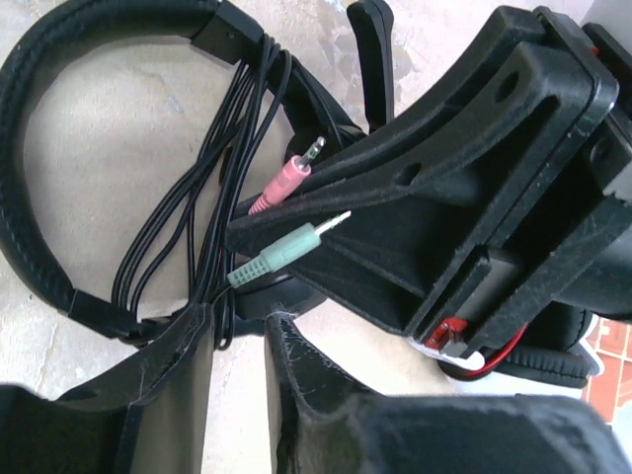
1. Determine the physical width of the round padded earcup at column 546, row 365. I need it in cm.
2.3cm
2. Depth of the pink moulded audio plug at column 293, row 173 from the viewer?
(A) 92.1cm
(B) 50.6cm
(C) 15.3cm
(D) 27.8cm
C
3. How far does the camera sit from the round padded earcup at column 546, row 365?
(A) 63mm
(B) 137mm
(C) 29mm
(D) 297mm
D
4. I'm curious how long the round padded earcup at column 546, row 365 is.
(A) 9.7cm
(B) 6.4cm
B
